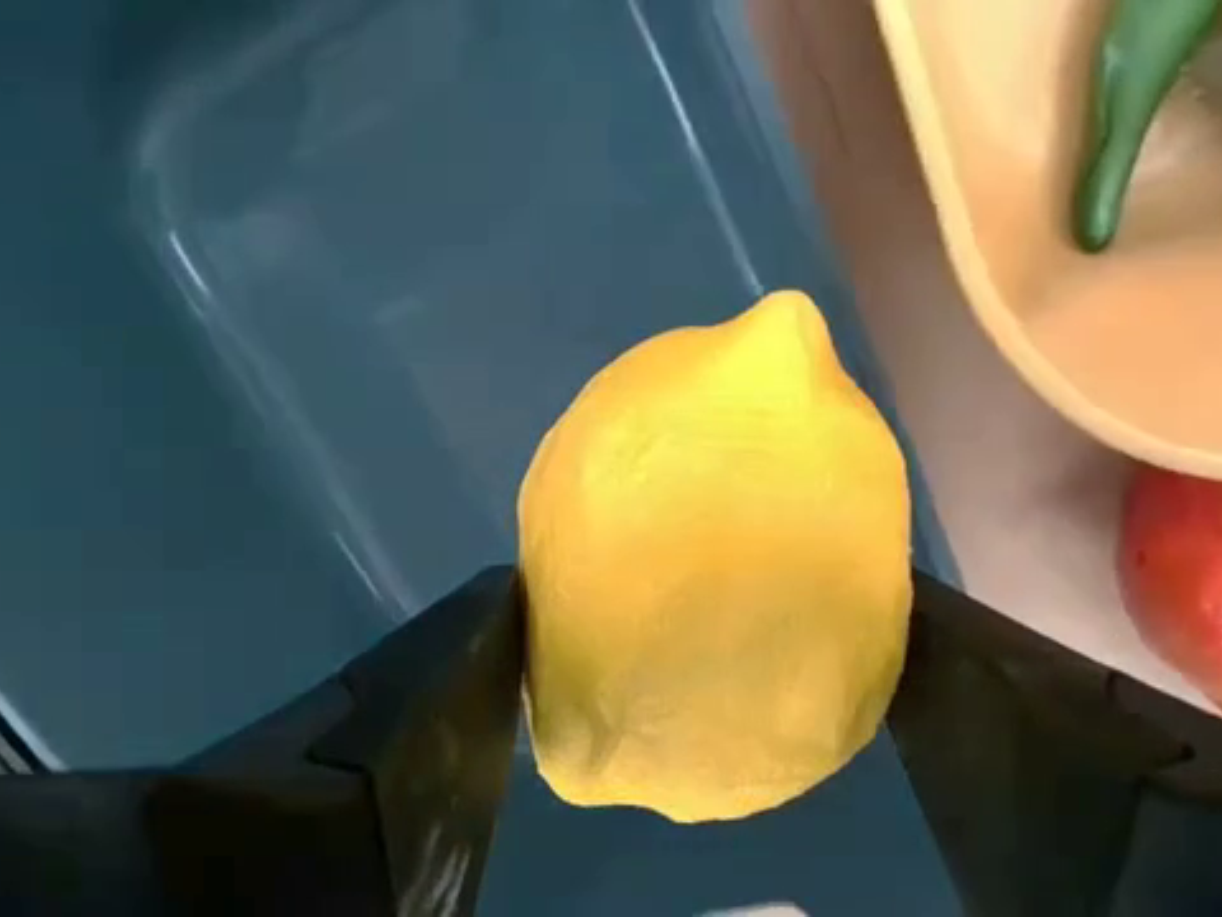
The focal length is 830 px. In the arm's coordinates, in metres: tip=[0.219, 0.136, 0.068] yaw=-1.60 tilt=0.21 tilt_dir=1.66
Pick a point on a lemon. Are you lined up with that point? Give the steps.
Lemon: at (716, 592)
Going straight down, the gripper lands at: (701, 603)
Gap right in the image ≈ 0.004 m
Gap up in the image ≈ 0.015 m
Image right, in the arm's axes = (cos(yaw), sin(yaw)) = (cos(-1.60), sin(-1.60)) = (-0.029, -1.000)
Image up, in the arm's axes = (-sin(yaw), cos(yaw)) = (1.000, -0.029)
Move = gap right · image right + gap up · image up = 0.004 · (-0.029, -1.000) + 0.015 · (1.000, -0.029) = (0.015, -0.004) m
Target = tip + move = (0.219, 0.136) + (0.015, -0.004) = (0.234, 0.132) m
Distance to move = √(0.015² + (-0.004)²) = 0.016 m
Lined up (within 0.02 m)? 0.016 < 0.02, so yes
